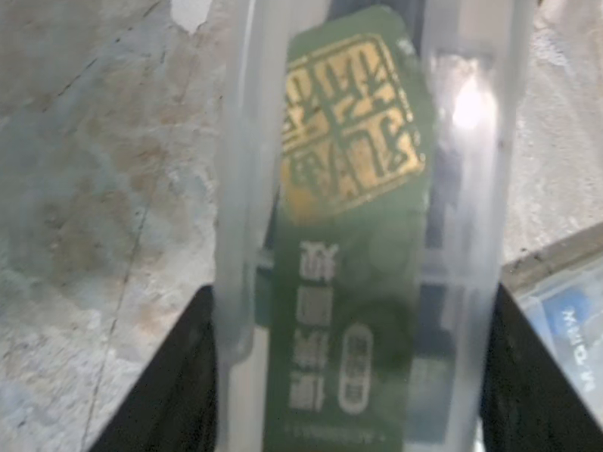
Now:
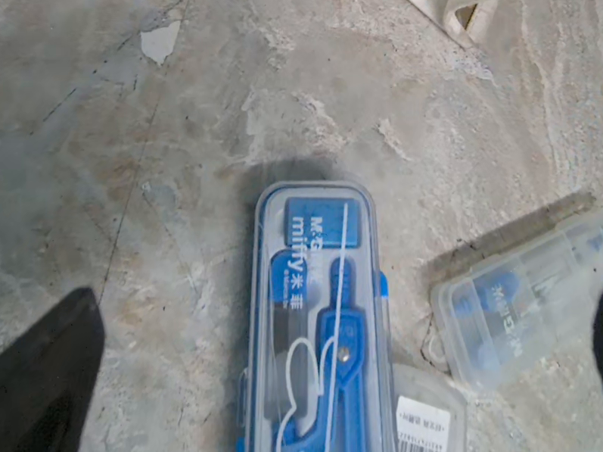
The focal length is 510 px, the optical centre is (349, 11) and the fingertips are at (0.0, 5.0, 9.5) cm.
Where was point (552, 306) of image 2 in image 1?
out of view
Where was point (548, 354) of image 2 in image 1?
out of view
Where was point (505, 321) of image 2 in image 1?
[576, 350]
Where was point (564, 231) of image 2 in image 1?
out of view
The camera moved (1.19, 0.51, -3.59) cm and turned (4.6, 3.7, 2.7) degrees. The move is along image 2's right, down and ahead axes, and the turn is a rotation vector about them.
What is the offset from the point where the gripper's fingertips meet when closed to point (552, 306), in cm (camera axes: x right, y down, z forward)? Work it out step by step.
Same point in image 1: out of view, so can't triangulate
Depth ≈ 24.2 cm
Right of the camera ≈ 9.7 cm
Down from the camera ≈ 13.1 cm
From the fingertips = (right, down, depth) - fingertips = (9.7, 13.1, 24.2) - (0.0, 5.0, 9.5) = (9.7, 8.1, 14.7) cm
Between the fingers? no
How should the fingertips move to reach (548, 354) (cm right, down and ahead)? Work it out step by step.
Same point in image 1: out of view, so can't triangulate
Depth ≈ 23.5 cm
Right of the camera ≈ 9.2 cm
Down from the camera ≈ 14.8 cm
From the fingertips = (right, down, depth) - fingertips = (9.2, 14.8, 23.5) - (0.0, 5.0, 9.5) = (9.2, 9.8, 14.0) cm
Between the fingers? no
